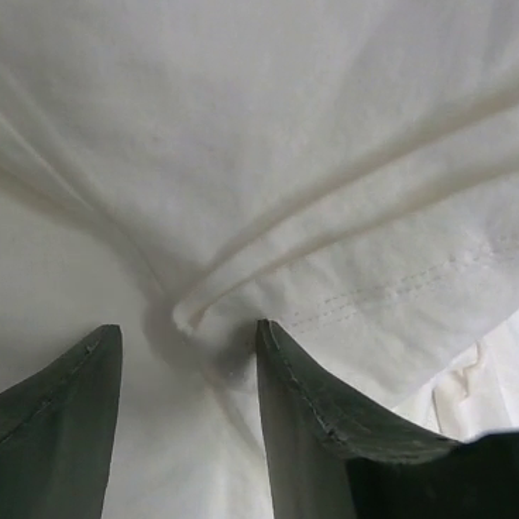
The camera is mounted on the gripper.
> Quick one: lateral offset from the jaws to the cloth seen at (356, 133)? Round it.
4 centimetres to the right, approximately.
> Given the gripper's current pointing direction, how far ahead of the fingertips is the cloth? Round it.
Approx. 3 centimetres.
